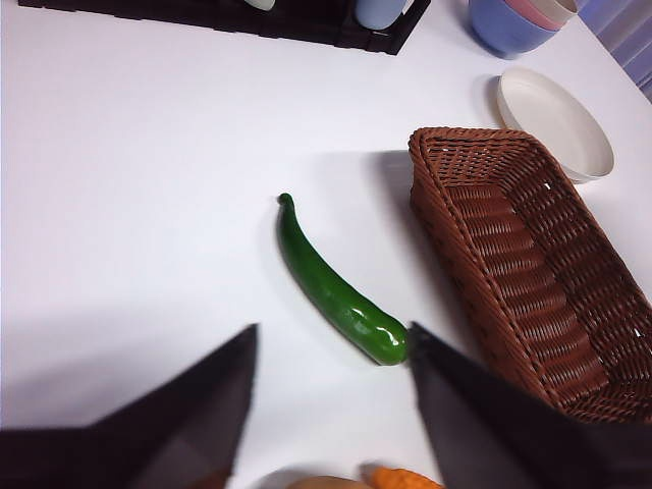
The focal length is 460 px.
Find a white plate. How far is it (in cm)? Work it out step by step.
Position in the image: (555, 122)
Edges: (499, 79), (611, 169)
Size in the image = sqrt((611 - 499)^2 + (169 - 79)^2) = 144 px
True size ≈ 19.9 cm
Depth = focal length * true size / size in the image = 460 * 19.9 / 144 = 63.6 cm
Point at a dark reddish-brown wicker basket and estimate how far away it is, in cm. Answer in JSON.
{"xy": [530, 276], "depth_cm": 44.6}
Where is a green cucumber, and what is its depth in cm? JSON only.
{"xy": [331, 286], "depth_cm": 32.8}
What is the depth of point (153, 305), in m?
0.303
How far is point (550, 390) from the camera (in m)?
0.307
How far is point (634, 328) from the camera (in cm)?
40.3
